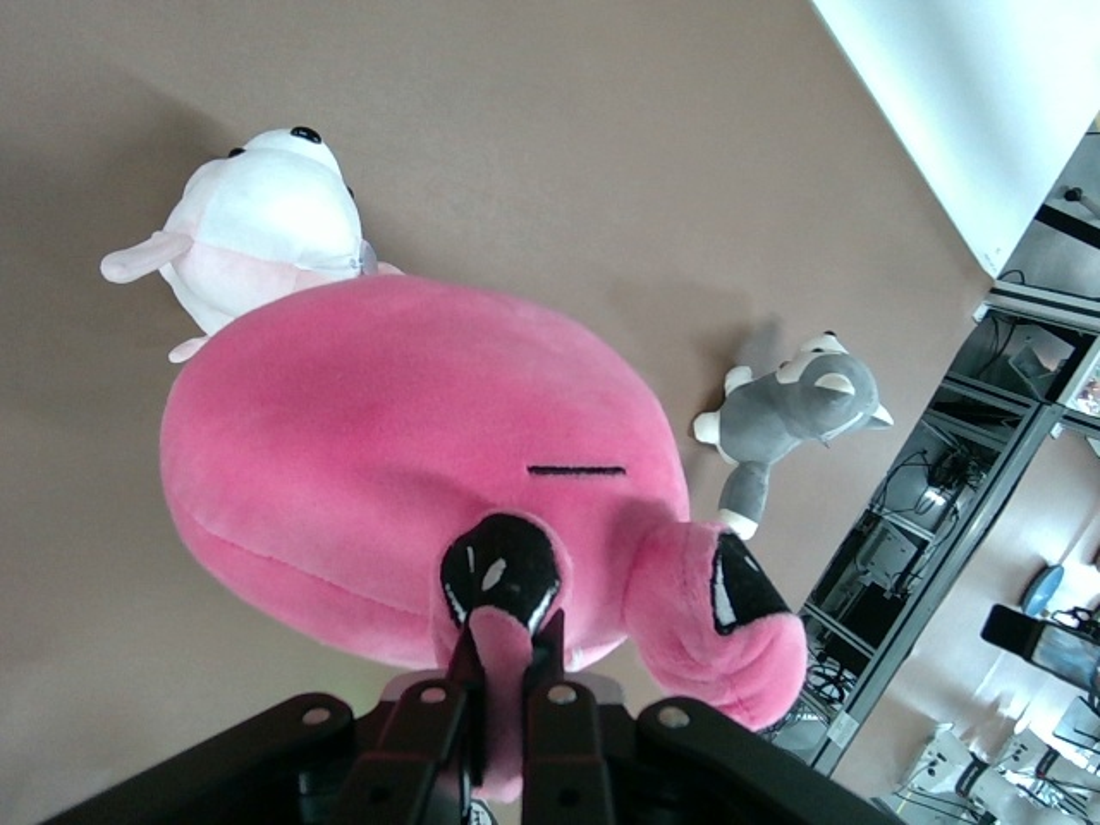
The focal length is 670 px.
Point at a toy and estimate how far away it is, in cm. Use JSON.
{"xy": [409, 459], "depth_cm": 17.3}
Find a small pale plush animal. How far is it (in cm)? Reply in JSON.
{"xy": [262, 227], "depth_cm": 34.3}
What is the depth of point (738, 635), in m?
0.163
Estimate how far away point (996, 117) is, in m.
0.926
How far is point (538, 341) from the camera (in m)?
0.202
